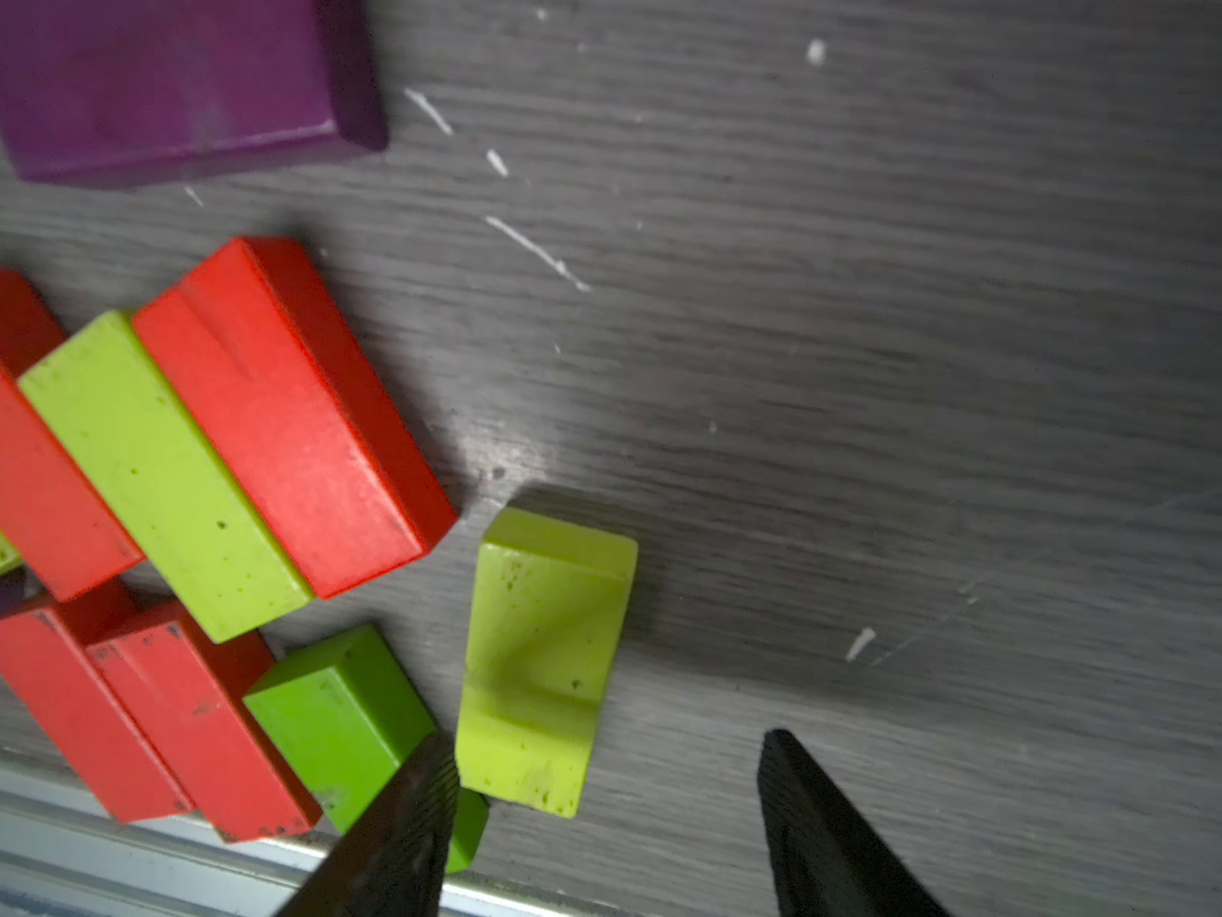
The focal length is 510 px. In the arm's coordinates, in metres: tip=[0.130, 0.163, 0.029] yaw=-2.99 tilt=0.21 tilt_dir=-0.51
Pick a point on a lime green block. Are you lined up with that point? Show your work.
Lime green block: at (101, 393)
Where the gripper would land: (637, 674)
Offset right in the picture ≈ -0.097 m
Offset up in the picture ≈ 0.059 m
Picture right, in the arm's axes = (cos(yaw), sin(yaw)) = (cos(-2.99), sin(-2.99)) = (-0.989, -0.151)
Picture up, in the arm's axes = (-sin(yaw), cos(yaw)) = (0.151, -0.989)
Move = offset right × picture right + offset up × picture up = -0.097 × (-0.989, -0.151) + 0.059 × (0.151, -0.989) = (0.105, -0.044) m
Goal = tip + move = (0.130, 0.163) + (0.105, -0.044) = (0.235, 0.119) m
Length of the move = √(0.105² + (-0.044)²) = 0.114 m
Lined up (within 0.02 m)? 0.114 ≥ 0.02, so no
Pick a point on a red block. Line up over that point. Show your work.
Red block: at (248, 338)
Where the gripper would land: (637, 674)
Offset right in the picture ≈ -0.066 m
Offset up in the picture ≈ 0.069 m
Picture right, in the arm's axes = (cos(yaw), sin(yaw)) = (cos(-2.99), sin(-2.99)) = (-0.989, -0.151)
Picture up, in the arm's axes = (-sin(yaw), cos(yaw)) = (0.151, -0.989)
Move = offset right × picture right + offset up × picture up = -0.066 × (-0.989, -0.151) + 0.069 × (0.151, -0.989) = (0.076, -0.058) m
Goal = tip + move = (0.130, 0.163) + (0.076, -0.058) = (0.206, 0.105) m
Length of the move = √(0.076² + (-0.058)²) = 0.096 m
Already lined up (within 0.02 m)? 0.096 ≥ 0.02, so no
